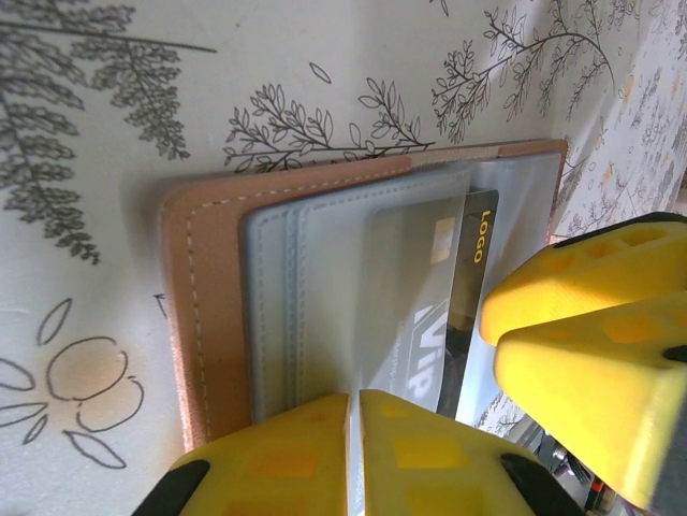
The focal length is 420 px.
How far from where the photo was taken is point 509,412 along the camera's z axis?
233mm

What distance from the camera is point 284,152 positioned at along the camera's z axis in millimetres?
76

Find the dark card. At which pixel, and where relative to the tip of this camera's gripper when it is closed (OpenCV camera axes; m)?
(476, 269), offset (0.036, -0.031, 0.030)

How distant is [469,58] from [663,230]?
77 millimetres

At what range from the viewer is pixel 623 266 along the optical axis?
11.8 cm

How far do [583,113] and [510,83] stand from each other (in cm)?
7.9

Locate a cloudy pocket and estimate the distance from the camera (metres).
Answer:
(408, 290), 0.101 metres

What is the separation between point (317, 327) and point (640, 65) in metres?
0.25

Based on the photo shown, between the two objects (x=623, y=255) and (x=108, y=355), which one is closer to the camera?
(x=108, y=355)

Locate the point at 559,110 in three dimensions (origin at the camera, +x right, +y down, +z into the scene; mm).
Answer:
(84, -59, 164)

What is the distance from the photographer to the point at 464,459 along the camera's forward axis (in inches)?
2.48

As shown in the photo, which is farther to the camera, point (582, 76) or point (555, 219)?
point (555, 219)

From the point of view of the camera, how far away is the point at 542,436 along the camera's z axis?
0.31m

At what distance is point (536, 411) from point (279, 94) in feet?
0.30

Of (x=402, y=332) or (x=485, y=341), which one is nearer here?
(x=402, y=332)

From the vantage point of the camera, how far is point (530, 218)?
0.15 meters

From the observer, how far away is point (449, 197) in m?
0.10

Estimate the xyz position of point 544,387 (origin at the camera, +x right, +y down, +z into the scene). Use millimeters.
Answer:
(46, 30, 97)

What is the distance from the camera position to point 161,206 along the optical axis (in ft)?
0.20
